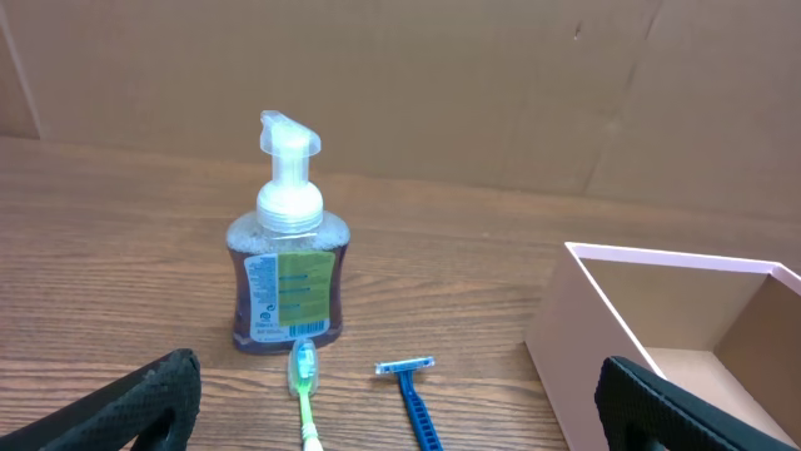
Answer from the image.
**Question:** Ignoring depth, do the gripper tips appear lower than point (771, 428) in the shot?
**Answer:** No.

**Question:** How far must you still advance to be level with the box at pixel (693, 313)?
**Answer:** Around 20.8 centimeters forward.

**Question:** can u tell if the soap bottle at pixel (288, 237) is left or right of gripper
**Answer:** Left, that's it.

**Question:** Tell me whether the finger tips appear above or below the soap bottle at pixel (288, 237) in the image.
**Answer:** In the image, the finger tips are below the soap bottle at pixel (288, 237).

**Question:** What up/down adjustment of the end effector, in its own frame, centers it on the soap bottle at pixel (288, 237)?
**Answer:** Move 4.7 centimeters down.

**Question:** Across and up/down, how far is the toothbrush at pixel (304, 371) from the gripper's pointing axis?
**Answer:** You'd move 6.6 centimeters to the left and 13.7 centimeters down.

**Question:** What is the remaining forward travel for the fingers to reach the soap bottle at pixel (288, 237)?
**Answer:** Approximately 15.8 centimeters.

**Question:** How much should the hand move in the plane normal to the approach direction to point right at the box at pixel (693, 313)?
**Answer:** The in-plane displacement from the gripper axis to the box at pixel (693, 313) amounts to 25.1 centimeters to the right and 14.7 centimeters down.

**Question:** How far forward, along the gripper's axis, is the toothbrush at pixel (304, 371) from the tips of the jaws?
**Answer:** Roughly 13.3 centimeters.

